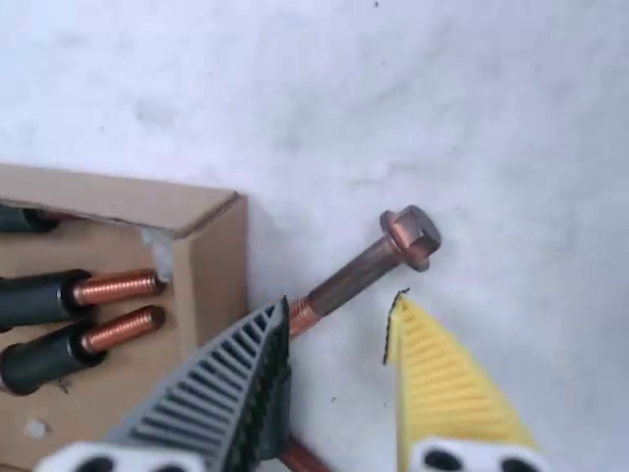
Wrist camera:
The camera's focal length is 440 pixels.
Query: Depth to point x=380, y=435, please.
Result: 196 millimetres.
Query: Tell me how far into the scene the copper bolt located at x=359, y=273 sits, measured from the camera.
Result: 156 millimetres.
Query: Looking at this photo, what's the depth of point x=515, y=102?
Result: 140 millimetres.
